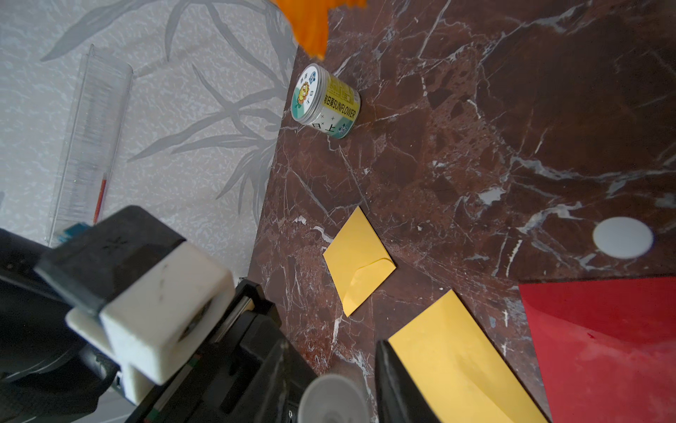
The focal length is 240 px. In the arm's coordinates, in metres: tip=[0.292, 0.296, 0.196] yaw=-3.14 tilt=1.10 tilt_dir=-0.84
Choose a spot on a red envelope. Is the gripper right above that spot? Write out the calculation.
Red envelope: pixel (602, 325)
Where the gripper would land: (503, 315)
Error right in the image: about 0.058 m
Error up in the image: about 0.000 m
Image right, in the arm's axes = (cos(yaw), sin(yaw)) = (cos(-3.14), sin(-3.14)) = (-1.000, -0.002)
Image up, in the arm's axes = (-sin(yaw), cos(yaw)) = (0.002, -1.000)
Move = error right * image right + error up * image up = 0.058 * (-1.000, -0.002) + 0.000 * (0.002, -1.000) = (-0.058, 0.000) m
Target = tip + move = (0.292, 0.296) + (-0.058, 0.000) = (0.234, 0.296) m
Distance to move = sqrt((-0.058)^2 + 0.000^2) = 0.058 m
Lined up (within 0.02 m)? 0.058 >= 0.02, so no
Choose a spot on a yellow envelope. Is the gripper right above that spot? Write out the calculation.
Yellow envelope: pixel (357, 259)
Where the gripper would land: (503, 315)
Error right in the image: about -0.171 m
Error up in the image: about 0.054 m
Image right, in the arm's axes = (cos(yaw), sin(yaw)) = (cos(-3.14), sin(-3.14)) = (-1.000, -0.002)
Image up, in the arm's axes = (-sin(yaw), cos(yaw)) = (0.002, -1.000)
Move = error right * image right + error up * image up = -0.171 * (-1.000, -0.002) + 0.054 * (0.002, -1.000) = (0.171, -0.054) m
Target = tip + move = (0.292, 0.296) + (0.171, -0.054) = (0.463, 0.242) m
Distance to move = sqrt(0.171^2 + (-0.054)^2) = 0.179 m
Lined up (within 0.02 m)? 0.179 >= 0.02, so no
